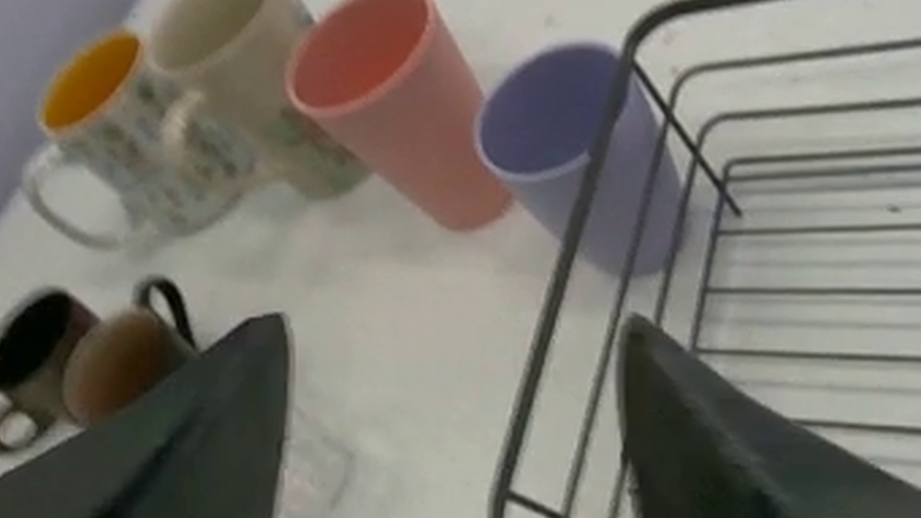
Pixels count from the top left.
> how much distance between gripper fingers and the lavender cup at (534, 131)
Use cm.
approx. 37.1 centimetres
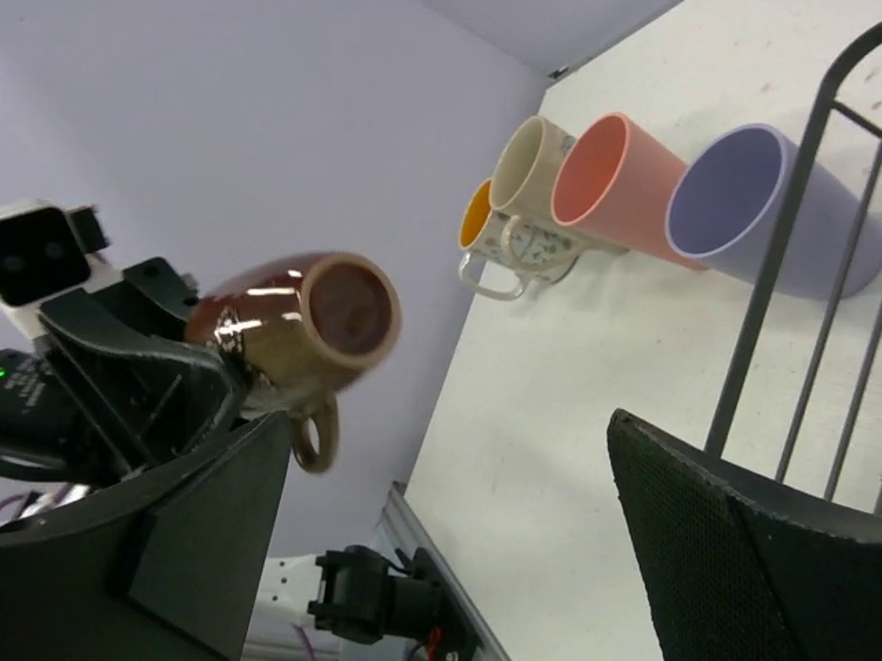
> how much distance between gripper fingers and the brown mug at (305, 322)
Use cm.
approx. 5.6 centimetres
